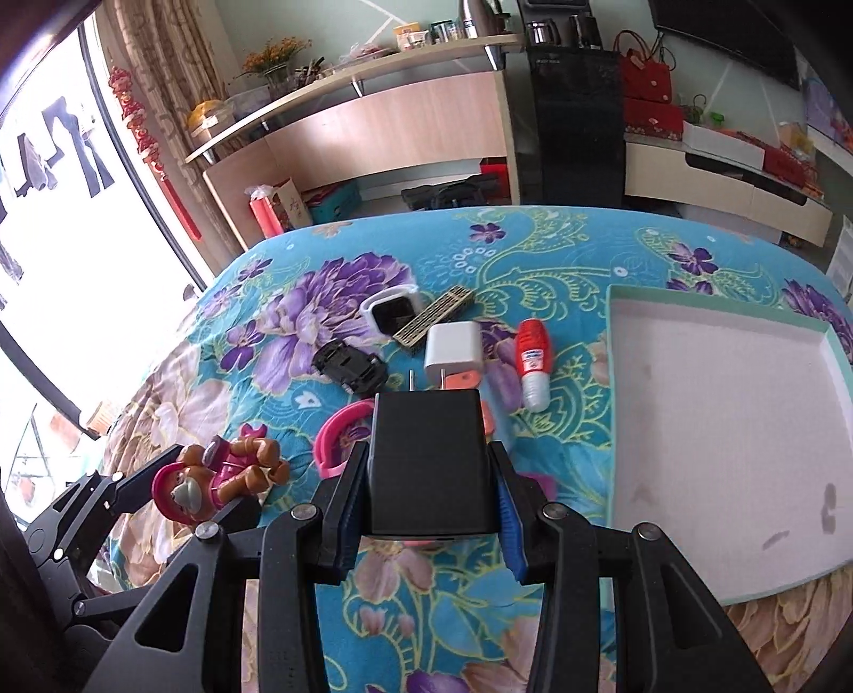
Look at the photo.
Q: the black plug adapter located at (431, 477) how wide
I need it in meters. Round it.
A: I'd put it at 0.04 m.
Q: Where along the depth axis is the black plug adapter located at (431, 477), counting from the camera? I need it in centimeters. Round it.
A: Looks like 9 cm.
